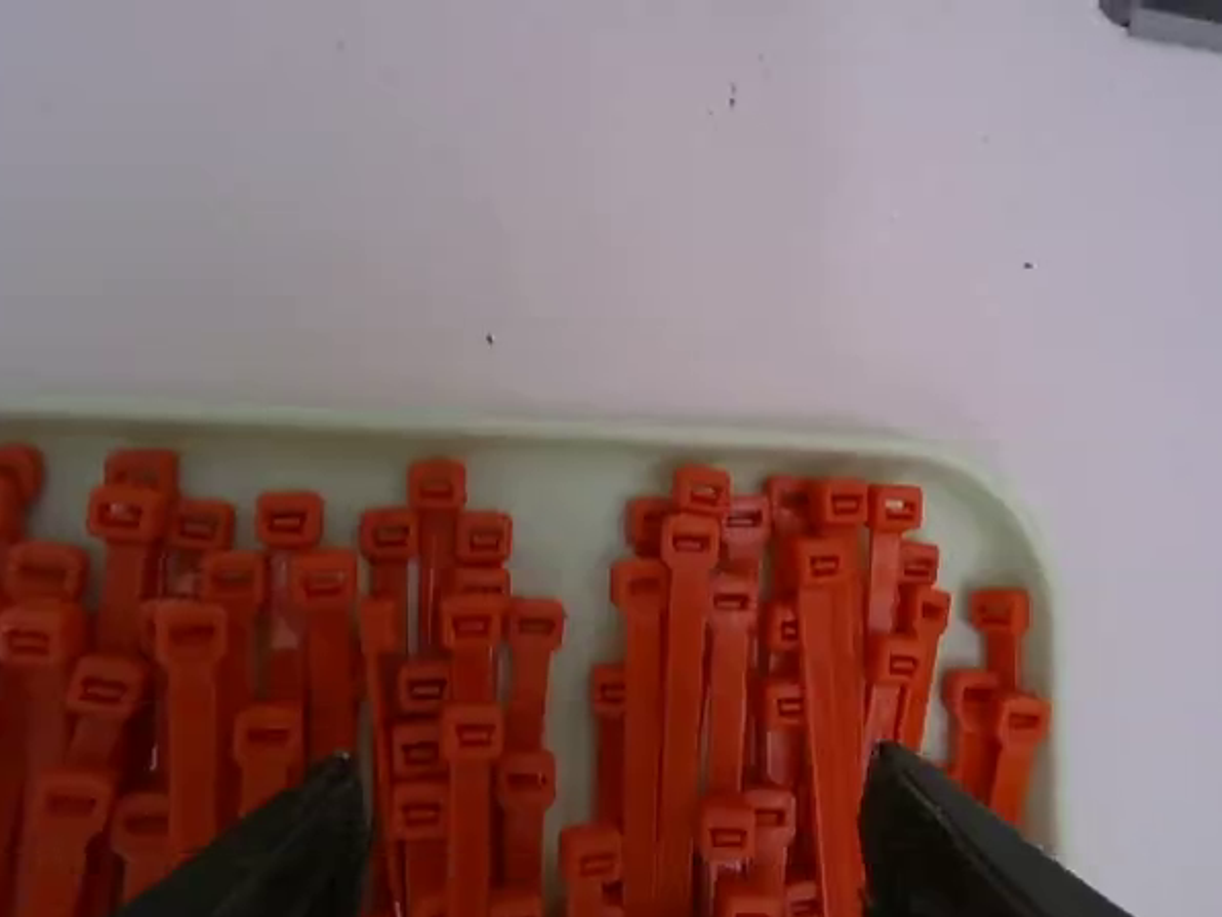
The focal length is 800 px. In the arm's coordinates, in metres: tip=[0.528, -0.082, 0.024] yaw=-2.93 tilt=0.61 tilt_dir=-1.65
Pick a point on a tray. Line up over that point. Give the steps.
Tray: pixel (554, 456)
Spot straight below the gripper: (565, 734)
Error right in the image ≈ -0.002 m
Error up in the image ≈ 0.047 m
Image right, in the arm's axes = (cos(yaw), sin(yaw)) = (cos(-2.93), sin(-2.93)) = (-0.978, -0.210)
Image up, in the arm's axes = (-sin(yaw), cos(yaw)) = (0.210, -0.978)
Move = error right × image right + error up × image up = -0.002 × (-0.978, -0.210) + 0.047 × (0.210, -0.978) = (0.012, -0.046) m
Target = tip + move = (0.528, -0.082) + (0.012, -0.046) = (0.540, -0.128) m
Distance to move = √(0.012² + (-0.046)²) = 0.048 m
Lined up before the move (within 0.02 m)? 0.048 ≥ 0.02, so no
